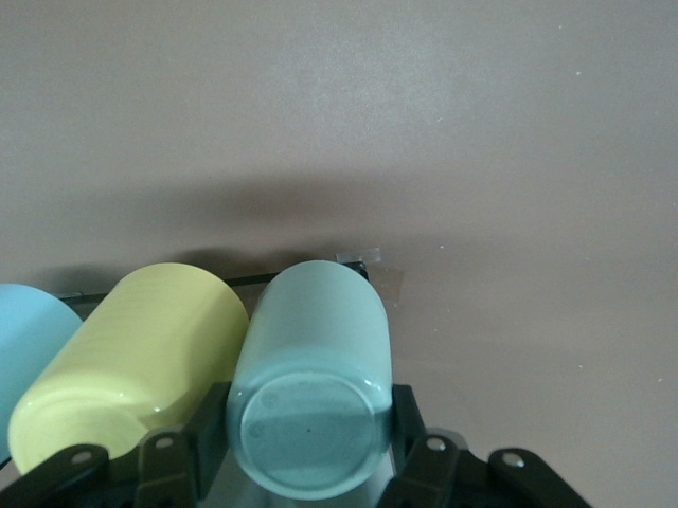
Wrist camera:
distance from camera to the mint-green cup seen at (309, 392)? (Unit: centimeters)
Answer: 13.5
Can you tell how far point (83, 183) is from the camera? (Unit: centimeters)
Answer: 26.3
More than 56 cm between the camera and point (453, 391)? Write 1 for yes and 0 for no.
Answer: 0
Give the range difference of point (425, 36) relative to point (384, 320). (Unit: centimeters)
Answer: 5.7
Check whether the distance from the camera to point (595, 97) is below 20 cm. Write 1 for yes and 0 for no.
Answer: 0
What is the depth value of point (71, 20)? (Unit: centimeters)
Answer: 23.7
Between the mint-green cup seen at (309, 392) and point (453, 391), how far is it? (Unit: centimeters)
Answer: 21.5
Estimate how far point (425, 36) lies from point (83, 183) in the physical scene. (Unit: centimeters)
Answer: 23.5
